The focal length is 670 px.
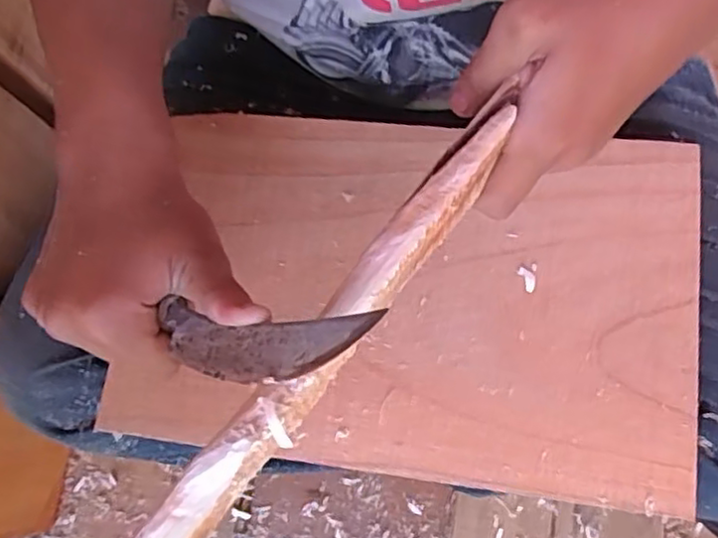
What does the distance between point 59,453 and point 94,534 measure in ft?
0.250

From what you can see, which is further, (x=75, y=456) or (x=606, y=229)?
(x=75, y=456)

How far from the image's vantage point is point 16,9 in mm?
458

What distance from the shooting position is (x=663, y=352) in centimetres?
35.7

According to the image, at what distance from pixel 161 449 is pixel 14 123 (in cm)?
24.6

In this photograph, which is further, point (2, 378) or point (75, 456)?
point (75, 456)

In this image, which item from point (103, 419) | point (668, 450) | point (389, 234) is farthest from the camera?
point (103, 419)

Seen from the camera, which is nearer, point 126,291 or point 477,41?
point 126,291

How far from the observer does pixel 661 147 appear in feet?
1.250

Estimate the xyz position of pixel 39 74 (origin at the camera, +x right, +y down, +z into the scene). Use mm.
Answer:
(-228, -139, 491)

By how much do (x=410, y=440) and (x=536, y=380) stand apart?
76 millimetres

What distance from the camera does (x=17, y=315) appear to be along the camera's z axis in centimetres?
42.7

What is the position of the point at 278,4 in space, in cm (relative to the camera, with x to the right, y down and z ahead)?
(-5.1, -16.8, 42.7)

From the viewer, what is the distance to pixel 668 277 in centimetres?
36.4

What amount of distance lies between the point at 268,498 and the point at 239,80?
349 millimetres

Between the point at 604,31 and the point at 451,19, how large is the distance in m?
0.153

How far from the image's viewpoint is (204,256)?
293mm

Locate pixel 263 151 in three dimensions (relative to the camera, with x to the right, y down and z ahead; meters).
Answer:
(-0.059, -0.074, 0.424)

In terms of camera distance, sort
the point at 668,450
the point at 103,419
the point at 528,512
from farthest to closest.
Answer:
1. the point at 528,512
2. the point at 103,419
3. the point at 668,450

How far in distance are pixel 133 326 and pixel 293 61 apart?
265 mm

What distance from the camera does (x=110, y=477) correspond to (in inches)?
23.65

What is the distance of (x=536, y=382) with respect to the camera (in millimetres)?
364

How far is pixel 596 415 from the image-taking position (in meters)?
0.354
